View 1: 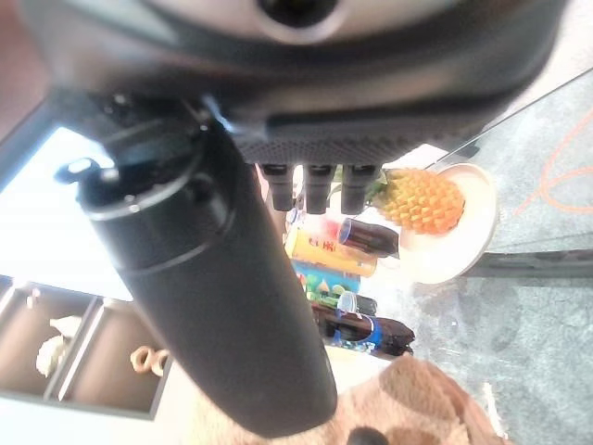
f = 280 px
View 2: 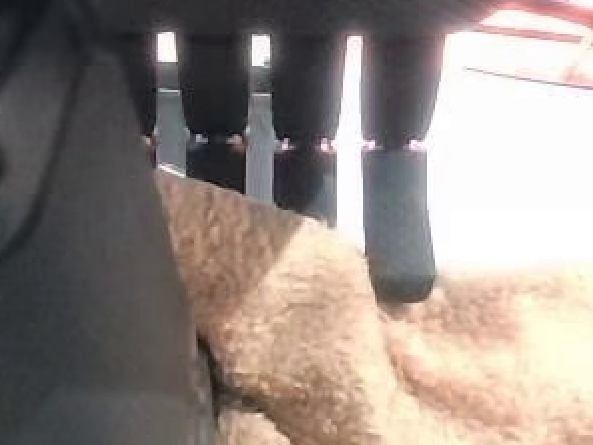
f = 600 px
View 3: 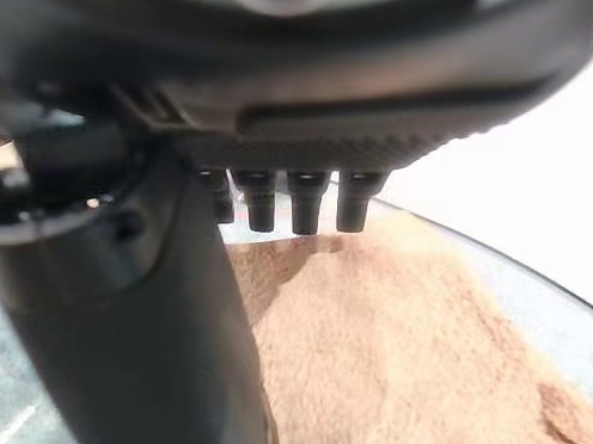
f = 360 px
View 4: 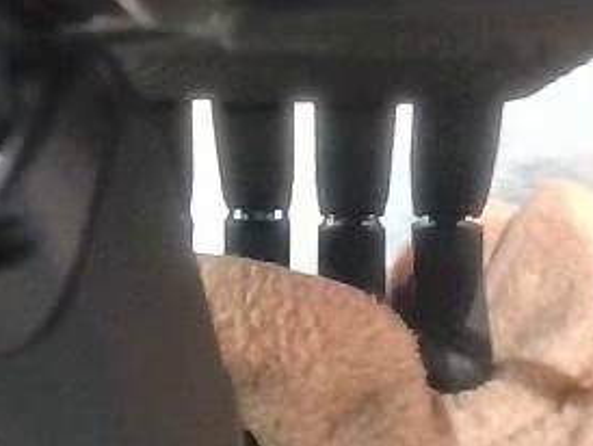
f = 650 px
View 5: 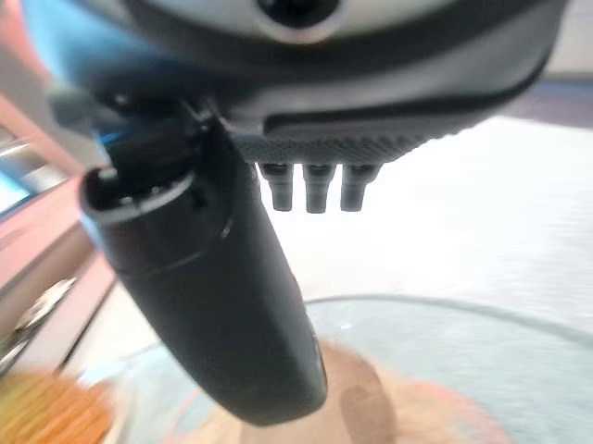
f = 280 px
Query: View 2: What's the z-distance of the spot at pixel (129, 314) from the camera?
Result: 6.8cm.
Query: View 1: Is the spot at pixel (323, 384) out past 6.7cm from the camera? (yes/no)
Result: Yes
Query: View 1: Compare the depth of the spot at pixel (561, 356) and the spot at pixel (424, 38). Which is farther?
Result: The spot at pixel (561, 356), it's more distant.
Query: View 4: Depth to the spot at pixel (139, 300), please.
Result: Maybe 6.3cm.
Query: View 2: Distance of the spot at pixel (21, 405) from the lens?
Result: It's roughly 6.4cm from the lens.
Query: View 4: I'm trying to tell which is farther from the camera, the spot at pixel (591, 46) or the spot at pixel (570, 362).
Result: The spot at pixel (570, 362) is further.
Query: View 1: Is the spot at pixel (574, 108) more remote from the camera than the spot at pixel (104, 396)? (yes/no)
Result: No
